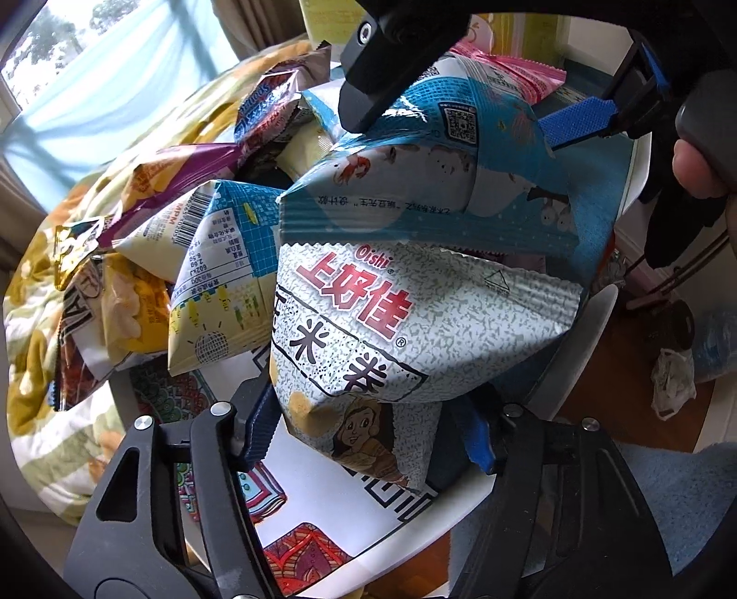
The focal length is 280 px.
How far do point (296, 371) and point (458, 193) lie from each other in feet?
0.226

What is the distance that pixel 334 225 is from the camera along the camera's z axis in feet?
0.201

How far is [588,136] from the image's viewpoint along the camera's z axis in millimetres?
91

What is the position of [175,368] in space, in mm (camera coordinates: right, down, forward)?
(-76, 34, 89)

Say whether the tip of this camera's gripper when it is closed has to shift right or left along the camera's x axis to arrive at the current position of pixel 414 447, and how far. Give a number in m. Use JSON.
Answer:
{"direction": "right", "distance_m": 0.019}

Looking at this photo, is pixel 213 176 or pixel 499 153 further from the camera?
pixel 213 176

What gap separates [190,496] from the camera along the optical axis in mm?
109

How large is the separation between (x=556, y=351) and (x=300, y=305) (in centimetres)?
13.3

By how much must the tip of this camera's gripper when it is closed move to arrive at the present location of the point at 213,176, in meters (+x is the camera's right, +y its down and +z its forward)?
(-0.102, -0.105, 0.028)

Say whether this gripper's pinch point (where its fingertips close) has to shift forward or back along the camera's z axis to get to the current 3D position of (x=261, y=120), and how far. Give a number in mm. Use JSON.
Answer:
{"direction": "forward", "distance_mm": 41}

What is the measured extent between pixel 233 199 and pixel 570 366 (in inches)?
6.99

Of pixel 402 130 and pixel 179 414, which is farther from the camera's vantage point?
pixel 179 414

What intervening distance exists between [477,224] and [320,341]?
5.6 cm

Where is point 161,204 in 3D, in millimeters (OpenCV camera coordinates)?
(-146, -55, 156)

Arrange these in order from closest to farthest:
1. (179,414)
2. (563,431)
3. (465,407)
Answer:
(563,431), (465,407), (179,414)

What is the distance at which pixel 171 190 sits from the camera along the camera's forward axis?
0.154 meters

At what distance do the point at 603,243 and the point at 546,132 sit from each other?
0.097m

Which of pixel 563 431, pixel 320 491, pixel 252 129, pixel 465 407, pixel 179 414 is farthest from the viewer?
pixel 252 129

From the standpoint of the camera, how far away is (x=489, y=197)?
75 mm

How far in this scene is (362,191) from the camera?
2.40 inches

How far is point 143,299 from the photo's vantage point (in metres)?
0.126

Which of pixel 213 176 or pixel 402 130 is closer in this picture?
pixel 402 130

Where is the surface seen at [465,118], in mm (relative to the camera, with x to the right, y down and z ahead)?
(27, -46, 66)

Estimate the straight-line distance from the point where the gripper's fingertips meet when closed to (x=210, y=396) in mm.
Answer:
110

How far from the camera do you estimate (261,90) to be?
0.178 metres

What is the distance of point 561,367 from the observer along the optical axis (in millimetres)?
118

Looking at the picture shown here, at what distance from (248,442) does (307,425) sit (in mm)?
20
